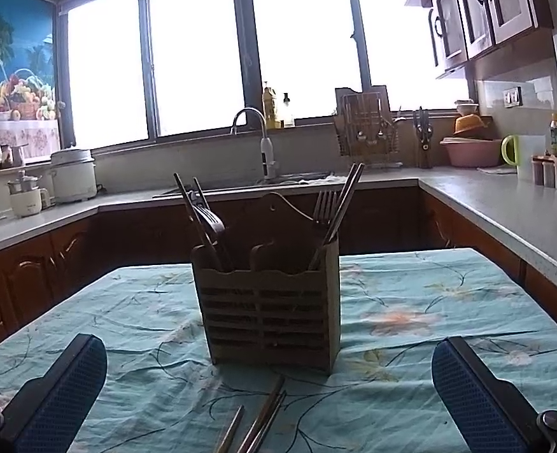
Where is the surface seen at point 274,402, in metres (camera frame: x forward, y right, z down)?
(0.354, -0.003, 0.170)

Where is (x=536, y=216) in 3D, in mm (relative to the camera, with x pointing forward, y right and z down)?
(691, 537, -19)

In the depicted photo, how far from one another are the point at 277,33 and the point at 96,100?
4.182 feet

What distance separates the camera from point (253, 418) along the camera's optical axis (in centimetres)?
33.0

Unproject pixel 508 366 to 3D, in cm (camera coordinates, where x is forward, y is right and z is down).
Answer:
(34.0, 24.0, 14.5)

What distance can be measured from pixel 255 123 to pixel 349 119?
0.54 meters

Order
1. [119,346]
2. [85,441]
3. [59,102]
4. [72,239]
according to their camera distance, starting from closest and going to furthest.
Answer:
[85,441] < [119,346] < [72,239] < [59,102]

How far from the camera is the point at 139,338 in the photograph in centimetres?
50.2

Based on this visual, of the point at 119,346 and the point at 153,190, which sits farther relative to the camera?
the point at 153,190

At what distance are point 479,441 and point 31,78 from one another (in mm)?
2707

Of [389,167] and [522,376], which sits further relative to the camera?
[389,167]

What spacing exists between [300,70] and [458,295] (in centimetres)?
190.5

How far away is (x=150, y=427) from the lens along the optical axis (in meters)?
0.32

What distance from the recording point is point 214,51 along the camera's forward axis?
2.19 metres

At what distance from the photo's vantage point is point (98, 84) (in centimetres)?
232.2

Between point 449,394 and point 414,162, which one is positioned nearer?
point 449,394

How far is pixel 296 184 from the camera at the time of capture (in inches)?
62.78

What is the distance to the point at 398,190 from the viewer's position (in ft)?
4.84

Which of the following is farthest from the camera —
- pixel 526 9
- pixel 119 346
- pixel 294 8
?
pixel 294 8

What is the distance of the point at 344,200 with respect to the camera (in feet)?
1.32

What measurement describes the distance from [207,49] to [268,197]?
208.2cm

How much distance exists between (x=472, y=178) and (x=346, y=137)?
67.4 cm

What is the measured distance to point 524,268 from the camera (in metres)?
0.57
